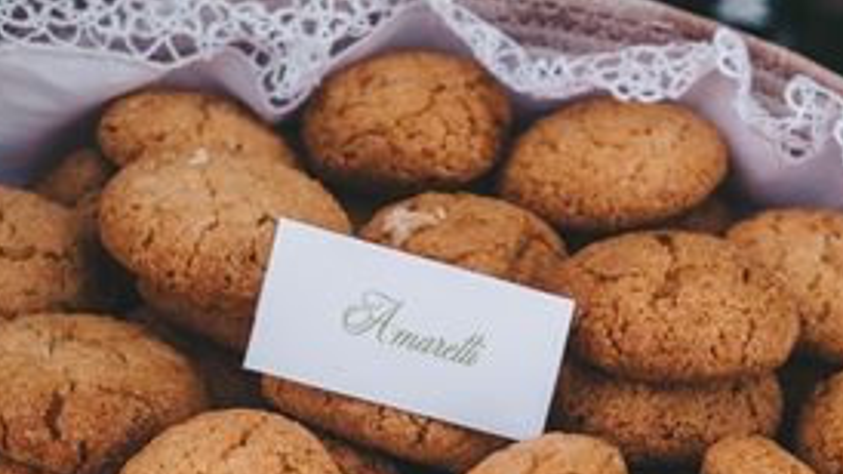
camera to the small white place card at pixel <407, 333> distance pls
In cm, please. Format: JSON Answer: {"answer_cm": 52.3}
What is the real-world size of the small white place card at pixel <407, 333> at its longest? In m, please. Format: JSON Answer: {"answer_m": 0.063}
